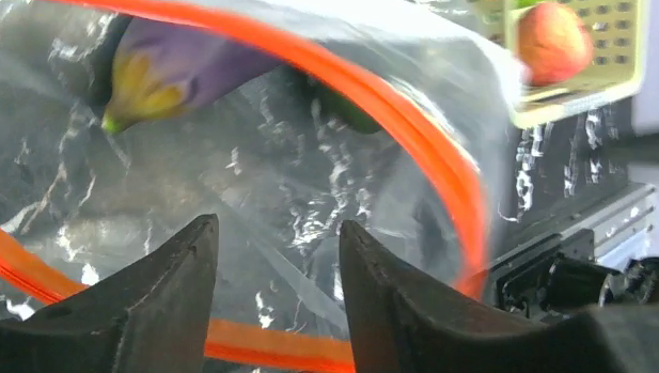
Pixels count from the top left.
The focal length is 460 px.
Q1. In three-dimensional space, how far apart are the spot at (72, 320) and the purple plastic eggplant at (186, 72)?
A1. 14.8 cm

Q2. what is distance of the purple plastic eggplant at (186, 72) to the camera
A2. 19.2 cm

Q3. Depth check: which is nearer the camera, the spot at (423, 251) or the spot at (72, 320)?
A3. The spot at (72, 320)

